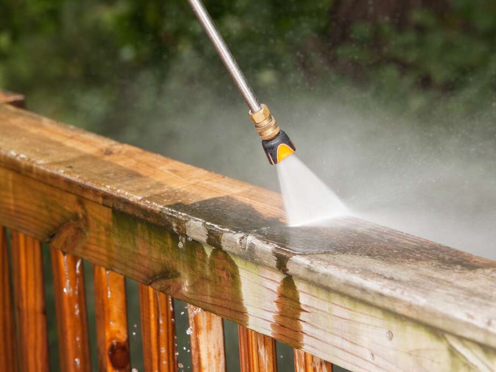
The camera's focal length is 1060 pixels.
Tell me the distance from the camera to the spray nozzle @ (271, 136).
around 111.7 centimeters

Can you tell how far the brass coupling @ (264, 123) is from the camera?
around 111.8 centimeters

Distance of the surface at (388, 257) from the lens?
around 97.3 centimeters

Compare the depth of the surface at (131, 230) and the surface at (34, 255). Which is farther?
the surface at (34, 255)

In this picture, how far from the camera is the surface at (159, 215)?
around 110.6 centimeters

how far the spray nozzle @ (271, 136) from the brass coupling @ (264, 123)
around 1.5 centimeters

